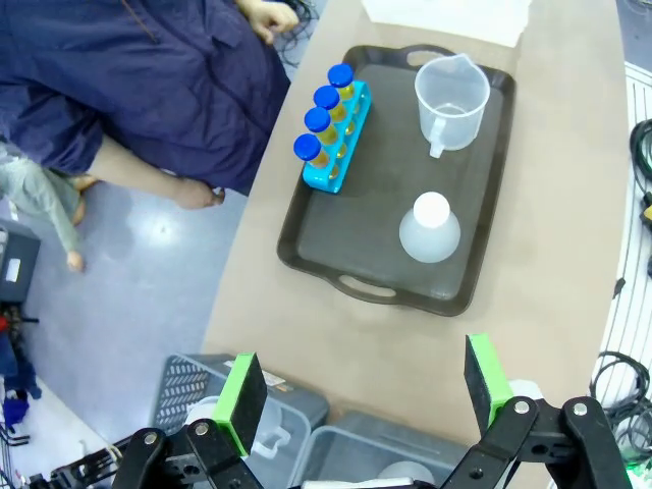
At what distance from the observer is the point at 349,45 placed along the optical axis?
0.600 metres

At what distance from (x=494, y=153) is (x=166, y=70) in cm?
50.5

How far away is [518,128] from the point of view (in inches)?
19.74

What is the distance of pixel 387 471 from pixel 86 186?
91.30 inches

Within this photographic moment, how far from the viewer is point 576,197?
0.463 metres

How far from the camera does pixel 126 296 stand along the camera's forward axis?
1755 mm

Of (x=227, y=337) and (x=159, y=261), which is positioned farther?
(x=159, y=261)

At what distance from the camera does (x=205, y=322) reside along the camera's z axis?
1.606 m

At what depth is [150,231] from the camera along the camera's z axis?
177.8 centimetres

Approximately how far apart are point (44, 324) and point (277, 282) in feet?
7.733

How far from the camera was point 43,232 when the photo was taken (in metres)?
2.082

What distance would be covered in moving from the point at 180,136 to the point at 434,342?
0.516 m

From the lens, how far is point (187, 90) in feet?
1.695

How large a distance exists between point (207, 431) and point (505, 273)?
1.573 ft

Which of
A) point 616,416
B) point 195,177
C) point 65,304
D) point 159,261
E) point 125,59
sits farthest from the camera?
point 65,304

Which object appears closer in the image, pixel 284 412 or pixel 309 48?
pixel 284 412

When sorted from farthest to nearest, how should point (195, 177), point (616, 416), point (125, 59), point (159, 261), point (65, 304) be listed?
point (65, 304)
point (159, 261)
point (195, 177)
point (616, 416)
point (125, 59)

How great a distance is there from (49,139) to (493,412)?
0.613 metres

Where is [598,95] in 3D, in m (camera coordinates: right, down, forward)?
(0.458, -0.263, 0.468)

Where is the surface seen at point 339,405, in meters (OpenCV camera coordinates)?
(0.016, 0.228, 0.510)

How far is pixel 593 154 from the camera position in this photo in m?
0.462

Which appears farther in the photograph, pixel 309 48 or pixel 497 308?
pixel 309 48

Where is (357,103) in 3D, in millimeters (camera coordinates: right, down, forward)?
(44, -229, 545)
